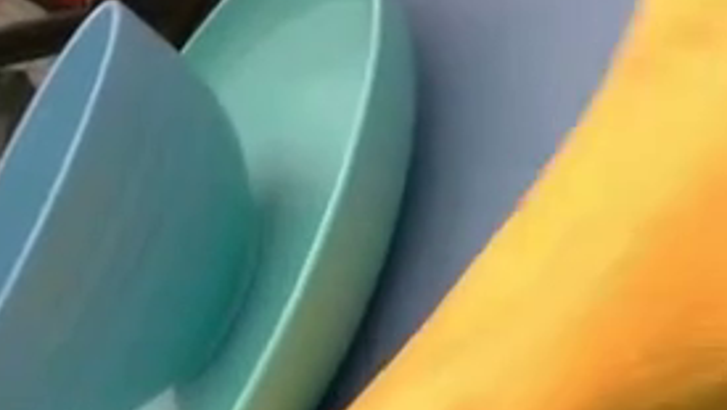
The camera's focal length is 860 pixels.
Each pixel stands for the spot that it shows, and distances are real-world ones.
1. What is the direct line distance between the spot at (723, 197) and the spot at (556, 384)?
It's about 2.5 cm.
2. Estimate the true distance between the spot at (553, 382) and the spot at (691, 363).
I get 1.3 cm.
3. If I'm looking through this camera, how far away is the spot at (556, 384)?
8.3 cm.
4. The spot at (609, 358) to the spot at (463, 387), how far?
I get 1.8 cm.
